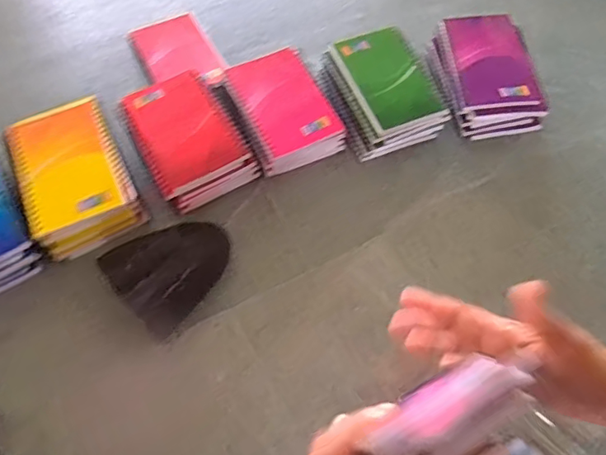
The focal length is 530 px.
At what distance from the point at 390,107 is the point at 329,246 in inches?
6.67

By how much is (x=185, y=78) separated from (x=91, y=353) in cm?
29.5

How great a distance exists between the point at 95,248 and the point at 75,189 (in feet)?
0.225

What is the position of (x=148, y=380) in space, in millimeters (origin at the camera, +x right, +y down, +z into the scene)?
(-133, 133, 476)

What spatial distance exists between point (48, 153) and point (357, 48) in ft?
1.096

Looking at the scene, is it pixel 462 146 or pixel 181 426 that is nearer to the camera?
pixel 181 426

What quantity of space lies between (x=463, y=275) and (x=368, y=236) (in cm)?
10.0

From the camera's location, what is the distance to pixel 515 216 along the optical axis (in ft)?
1.715

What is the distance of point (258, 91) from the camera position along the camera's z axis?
569 mm

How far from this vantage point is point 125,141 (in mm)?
554

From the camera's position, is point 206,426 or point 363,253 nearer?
point 206,426

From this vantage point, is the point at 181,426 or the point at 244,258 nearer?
the point at 181,426

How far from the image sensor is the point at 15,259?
51.1 cm

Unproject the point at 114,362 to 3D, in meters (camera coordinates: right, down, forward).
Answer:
(-0.167, 0.120, 0.487)

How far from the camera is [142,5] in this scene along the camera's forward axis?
0.726 metres

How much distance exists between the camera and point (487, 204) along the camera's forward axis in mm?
526

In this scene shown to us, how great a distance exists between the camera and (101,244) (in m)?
0.544

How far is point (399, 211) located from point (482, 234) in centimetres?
8.5

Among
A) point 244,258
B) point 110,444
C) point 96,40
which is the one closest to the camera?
point 110,444

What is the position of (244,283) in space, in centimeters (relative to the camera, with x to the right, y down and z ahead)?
(-5.4, 5.3, 50.6)

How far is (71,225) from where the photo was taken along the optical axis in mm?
495

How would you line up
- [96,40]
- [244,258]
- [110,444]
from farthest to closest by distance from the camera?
[96,40] → [244,258] → [110,444]

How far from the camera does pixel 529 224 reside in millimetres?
521
